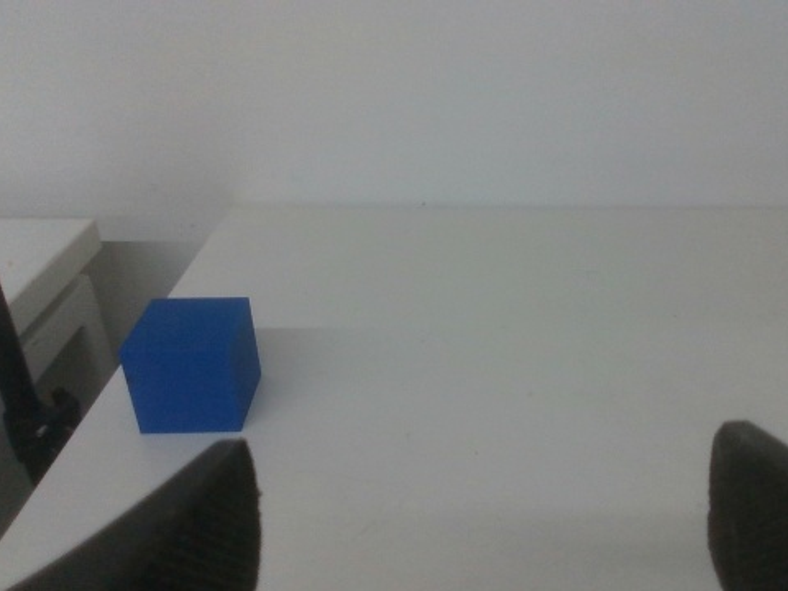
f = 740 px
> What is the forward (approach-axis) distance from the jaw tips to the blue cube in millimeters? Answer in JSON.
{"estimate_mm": 227}
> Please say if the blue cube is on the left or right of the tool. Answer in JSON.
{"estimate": "left"}
